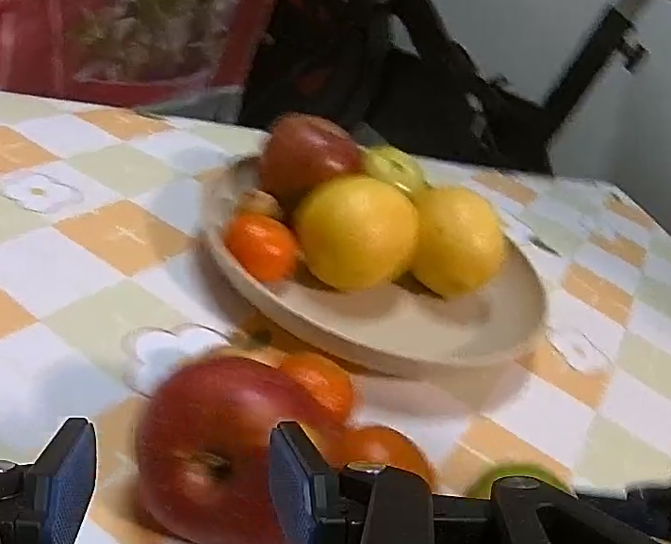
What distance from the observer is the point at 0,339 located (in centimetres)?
26.3

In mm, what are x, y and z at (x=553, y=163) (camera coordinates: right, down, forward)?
(506, -242, 1550)

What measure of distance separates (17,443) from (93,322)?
0.252 feet

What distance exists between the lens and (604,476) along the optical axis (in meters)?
0.318

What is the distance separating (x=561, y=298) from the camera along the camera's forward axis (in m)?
0.451

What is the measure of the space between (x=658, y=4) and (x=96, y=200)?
1.355 meters

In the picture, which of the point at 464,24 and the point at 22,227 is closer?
the point at 22,227

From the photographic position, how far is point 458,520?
0.330 ft

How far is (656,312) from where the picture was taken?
19.11 inches

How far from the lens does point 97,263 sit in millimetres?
327

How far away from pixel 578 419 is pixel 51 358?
26.0 centimetres

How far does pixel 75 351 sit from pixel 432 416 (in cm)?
16.0

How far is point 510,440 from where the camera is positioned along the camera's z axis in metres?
0.319

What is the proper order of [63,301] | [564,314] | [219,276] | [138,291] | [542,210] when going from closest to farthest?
[63,301], [138,291], [219,276], [564,314], [542,210]

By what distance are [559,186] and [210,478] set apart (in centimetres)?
53.2

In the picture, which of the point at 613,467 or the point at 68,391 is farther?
the point at 613,467

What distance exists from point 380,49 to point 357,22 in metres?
0.070

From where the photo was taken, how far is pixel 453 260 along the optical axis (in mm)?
367

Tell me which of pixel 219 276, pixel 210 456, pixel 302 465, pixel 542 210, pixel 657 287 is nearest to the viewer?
pixel 302 465

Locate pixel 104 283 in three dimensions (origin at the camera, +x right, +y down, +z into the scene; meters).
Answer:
(-0.107, 0.006, 0.315)

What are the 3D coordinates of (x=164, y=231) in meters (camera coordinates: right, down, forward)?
(-0.091, -0.022, 0.370)

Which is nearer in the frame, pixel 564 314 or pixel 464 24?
pixel 564 314

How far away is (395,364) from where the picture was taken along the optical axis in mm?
310
